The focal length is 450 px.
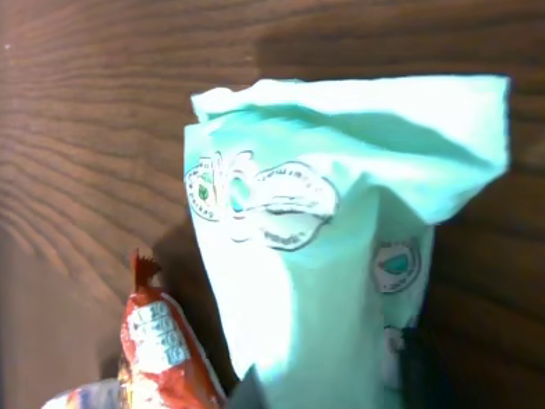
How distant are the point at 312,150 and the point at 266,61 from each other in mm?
61

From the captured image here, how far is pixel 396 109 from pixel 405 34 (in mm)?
26

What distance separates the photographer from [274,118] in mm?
91

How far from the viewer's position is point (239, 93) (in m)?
0.101

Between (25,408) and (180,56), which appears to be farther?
(25,408)

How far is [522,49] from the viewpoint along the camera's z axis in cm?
7.5

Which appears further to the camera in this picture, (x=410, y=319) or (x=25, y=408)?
(x=25, y=408)

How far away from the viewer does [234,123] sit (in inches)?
3.72

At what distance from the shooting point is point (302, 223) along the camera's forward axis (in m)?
0.070

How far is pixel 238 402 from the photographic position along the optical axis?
69 mm

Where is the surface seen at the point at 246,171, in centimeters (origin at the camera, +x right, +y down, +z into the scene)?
(-0.4, -0.6, 8.1)

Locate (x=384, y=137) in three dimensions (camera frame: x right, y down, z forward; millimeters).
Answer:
(20, -12, 78)

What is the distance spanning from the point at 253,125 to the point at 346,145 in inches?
0.88

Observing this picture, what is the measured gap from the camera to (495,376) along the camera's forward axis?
0.271ft

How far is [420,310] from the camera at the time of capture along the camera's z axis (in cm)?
9.5

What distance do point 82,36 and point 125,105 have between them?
5.6 cm

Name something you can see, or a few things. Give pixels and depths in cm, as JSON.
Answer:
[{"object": "packet", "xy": [339, 237], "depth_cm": 7.0}]

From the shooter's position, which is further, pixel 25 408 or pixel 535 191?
pixel 25 408
